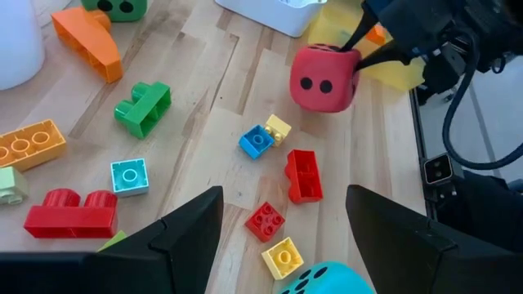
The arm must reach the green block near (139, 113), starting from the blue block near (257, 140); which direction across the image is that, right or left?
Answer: left
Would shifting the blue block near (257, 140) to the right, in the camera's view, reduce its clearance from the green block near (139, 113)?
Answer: no
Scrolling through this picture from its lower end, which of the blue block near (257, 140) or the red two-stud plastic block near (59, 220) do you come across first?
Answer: the red two-stud plastic block
